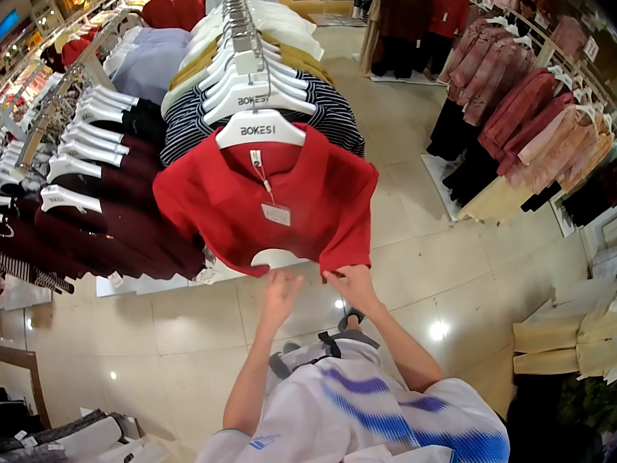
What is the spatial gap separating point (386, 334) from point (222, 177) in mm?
399

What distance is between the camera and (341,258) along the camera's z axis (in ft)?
1.64

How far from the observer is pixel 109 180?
1.226 feet

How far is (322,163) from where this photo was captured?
0.39m

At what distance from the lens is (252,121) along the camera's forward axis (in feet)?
1.07

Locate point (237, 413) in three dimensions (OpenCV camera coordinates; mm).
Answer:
(-127, 342, 374)

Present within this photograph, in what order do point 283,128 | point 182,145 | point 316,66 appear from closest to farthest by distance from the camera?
point 283,128, point 182,145, point 316,66

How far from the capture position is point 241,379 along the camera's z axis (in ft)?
1.36

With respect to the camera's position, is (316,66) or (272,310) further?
(316,66)

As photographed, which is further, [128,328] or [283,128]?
[128,328]

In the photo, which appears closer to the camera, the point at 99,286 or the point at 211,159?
the point at 211,159

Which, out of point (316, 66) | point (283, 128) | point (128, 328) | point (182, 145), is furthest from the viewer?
point (128, 328)

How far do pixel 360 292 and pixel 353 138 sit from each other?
0.30 m

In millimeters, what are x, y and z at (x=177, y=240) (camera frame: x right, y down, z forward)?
(-272, 17, 483)

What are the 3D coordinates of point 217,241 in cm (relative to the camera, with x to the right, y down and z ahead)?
(-21.9, 2.4, 58.9)

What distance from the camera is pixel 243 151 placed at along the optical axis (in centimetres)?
39.5

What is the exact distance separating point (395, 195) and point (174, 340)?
1.94 metres

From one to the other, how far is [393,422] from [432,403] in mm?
71

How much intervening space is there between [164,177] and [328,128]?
1.011ft

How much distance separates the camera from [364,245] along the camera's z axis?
0.52 m

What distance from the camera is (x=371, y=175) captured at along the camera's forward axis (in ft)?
1.41

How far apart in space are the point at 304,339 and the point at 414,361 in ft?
3.43

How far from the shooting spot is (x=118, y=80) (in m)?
0.54
